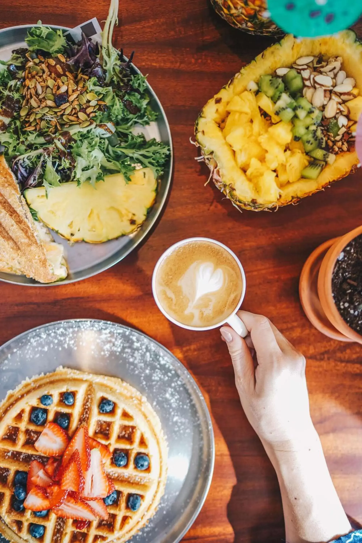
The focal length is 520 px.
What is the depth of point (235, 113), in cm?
43.3
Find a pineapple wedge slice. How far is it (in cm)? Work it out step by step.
Location: (96, 207)
Endpoints: (37, 214), (155, 198)
Apparent span = sqrt((155 - 37)^2 + (214 - 198)^2) = 119 px
Real span ≈ 11.3 cm
Distance from the camera = focal length * real span / apparent span = 520 * 11.3 / 119 = 49.4 cm
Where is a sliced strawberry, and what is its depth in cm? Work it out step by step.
Location: (80, 447)
Endpoints: (82, 424), (83, 472)
Apparent span = sqrt((83 - 82)^2 + (472 - 424)^2) = 48 px
Real span ≈ 4.7 cm
Distance from the camera = focal length * real span / apparent span = 520 * 4.7 / 48 = 50.9 cm
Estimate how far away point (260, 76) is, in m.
0.436
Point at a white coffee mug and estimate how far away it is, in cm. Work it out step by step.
Location: (231, 317)
Endpoints: (166, 250), (246, 335)
Apparent span = sqrt((246 - 166)^2 + (335 - 250)^2) = 117 px
Real span ≈ 11.1 cm
Distance from the camera = focal length * real span / apparent span = 520 * 11.1 / 117 = 49.3 cm
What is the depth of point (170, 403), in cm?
52.3
